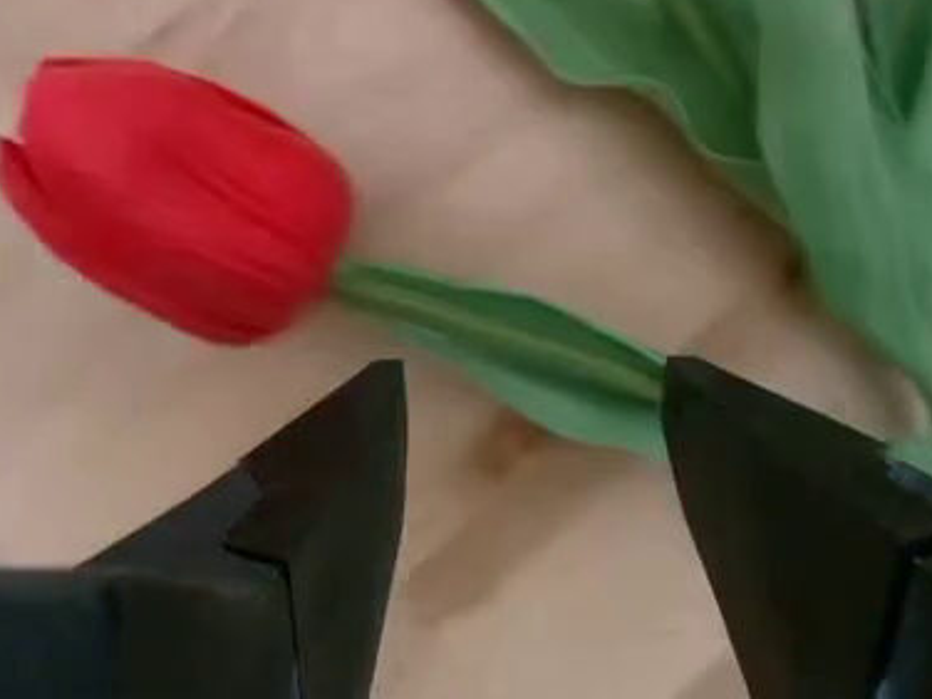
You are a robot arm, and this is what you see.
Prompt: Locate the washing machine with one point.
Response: not in this picture

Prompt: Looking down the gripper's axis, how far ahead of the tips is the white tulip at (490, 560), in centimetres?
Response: not in this picture

